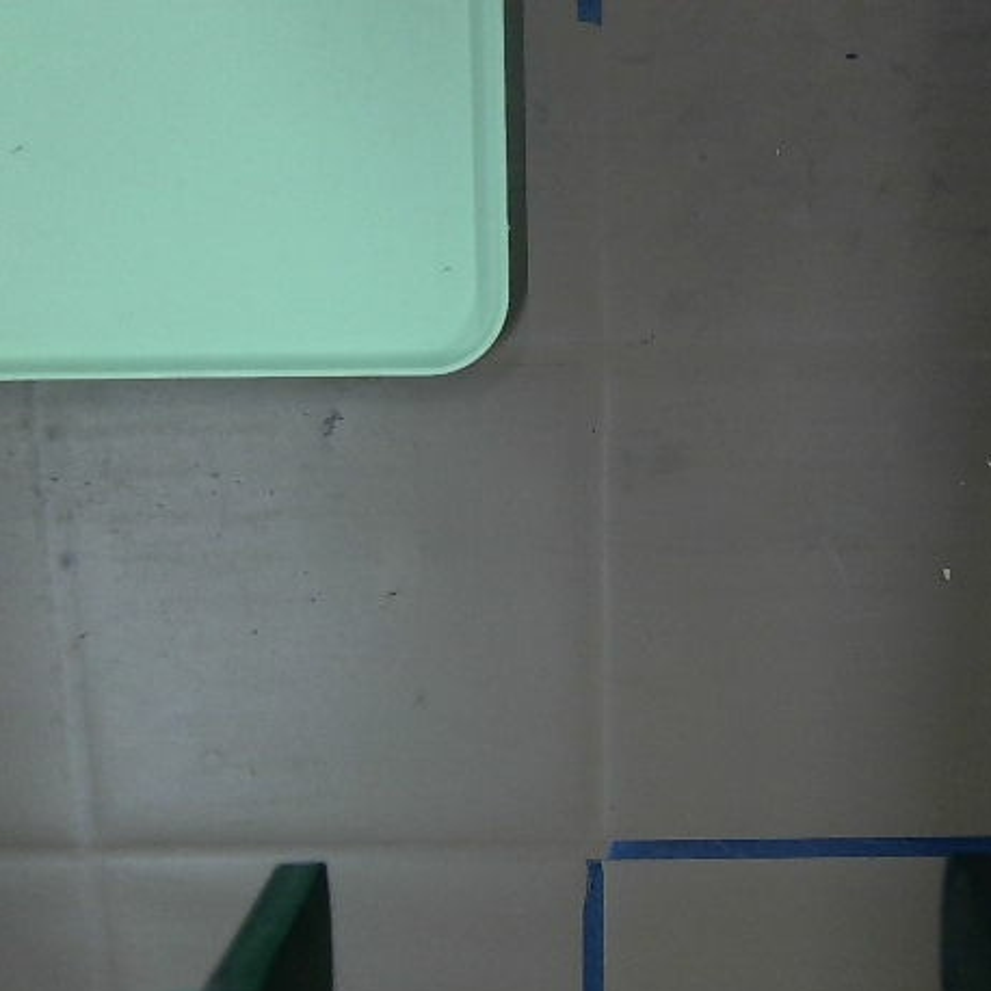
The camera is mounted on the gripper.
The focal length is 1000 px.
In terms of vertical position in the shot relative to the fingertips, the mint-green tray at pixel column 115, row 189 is further up.
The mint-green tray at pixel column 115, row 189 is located 38.6 cm from the end effector's fingertips.
